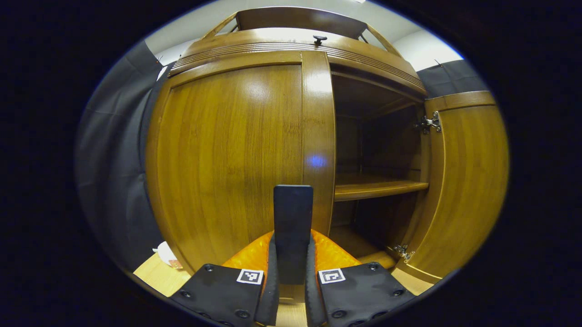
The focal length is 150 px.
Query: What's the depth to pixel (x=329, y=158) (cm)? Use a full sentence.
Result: Along the camera's viewing axis, pixel (x=329, y=158) is 15.8 centimeters out.
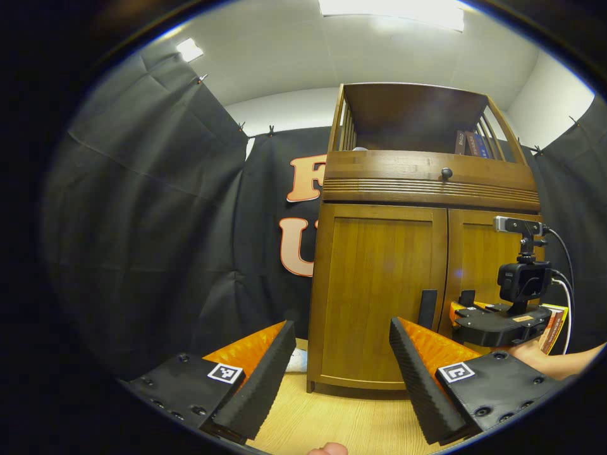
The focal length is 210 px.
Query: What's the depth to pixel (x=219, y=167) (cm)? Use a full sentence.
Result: Along the camera's viewing axis, pixel (x=219, y=167) is 102.7 centimeters out.
